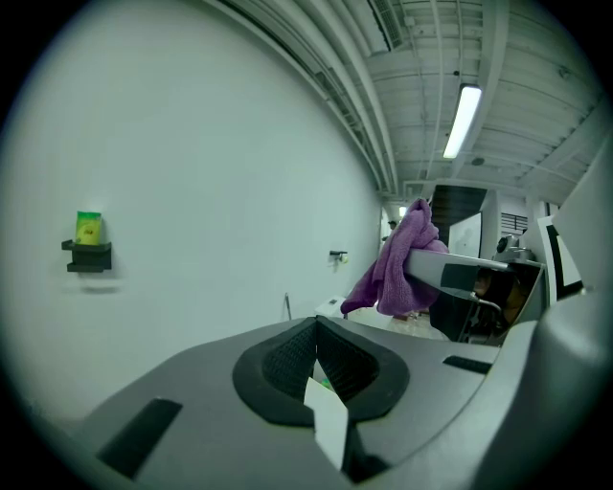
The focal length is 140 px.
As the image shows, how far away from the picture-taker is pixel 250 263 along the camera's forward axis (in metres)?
0.818

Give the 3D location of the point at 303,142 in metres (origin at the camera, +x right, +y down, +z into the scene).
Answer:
(-0.063, -0.835, 1.022)

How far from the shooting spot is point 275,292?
3.278 feet

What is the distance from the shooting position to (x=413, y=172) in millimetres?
2487

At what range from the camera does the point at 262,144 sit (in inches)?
29.75

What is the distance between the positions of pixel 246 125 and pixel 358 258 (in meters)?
2.328

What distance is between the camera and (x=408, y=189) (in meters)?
2.859

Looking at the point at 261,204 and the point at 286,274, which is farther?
the point at 286,274

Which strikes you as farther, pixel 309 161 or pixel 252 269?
pixel 309 161

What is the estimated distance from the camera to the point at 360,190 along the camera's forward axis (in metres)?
2.177

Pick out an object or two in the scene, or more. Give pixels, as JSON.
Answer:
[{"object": "fluorescent tube", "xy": [462, 121]}, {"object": "wall holder", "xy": [90, 256]}]

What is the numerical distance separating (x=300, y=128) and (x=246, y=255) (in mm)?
1041

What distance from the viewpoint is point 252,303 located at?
2.792 feet

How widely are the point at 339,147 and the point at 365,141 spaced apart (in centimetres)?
49.5

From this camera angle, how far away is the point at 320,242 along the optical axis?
1403 millimetres

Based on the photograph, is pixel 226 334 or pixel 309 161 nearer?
pixel 226 334

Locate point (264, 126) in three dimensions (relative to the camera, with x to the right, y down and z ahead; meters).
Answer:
(-0.286, -0.740, 0.731)

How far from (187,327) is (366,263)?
2.958m
